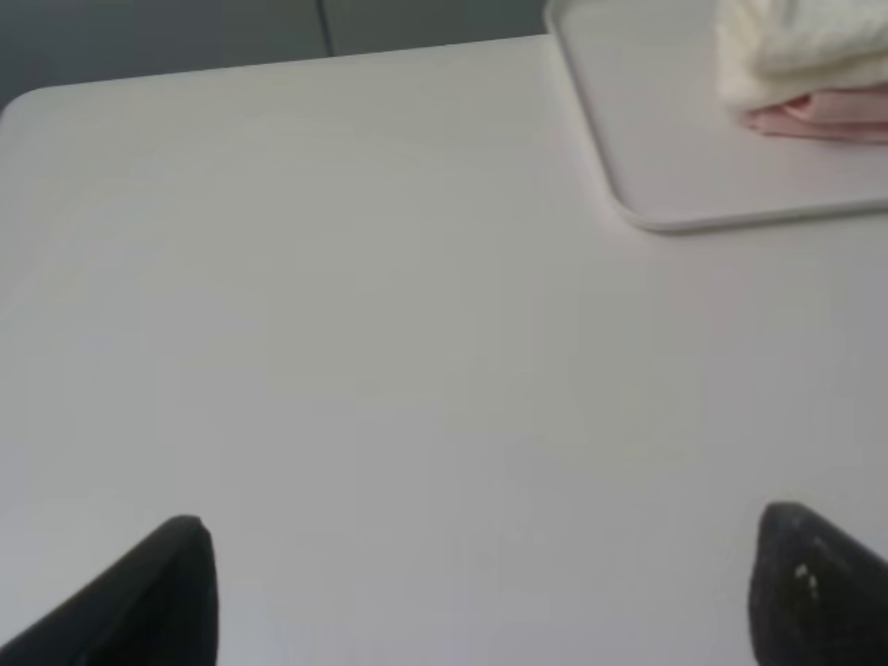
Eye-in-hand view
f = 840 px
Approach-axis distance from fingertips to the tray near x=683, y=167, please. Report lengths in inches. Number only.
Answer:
15.0
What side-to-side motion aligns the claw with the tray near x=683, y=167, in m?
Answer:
0.132 to the right
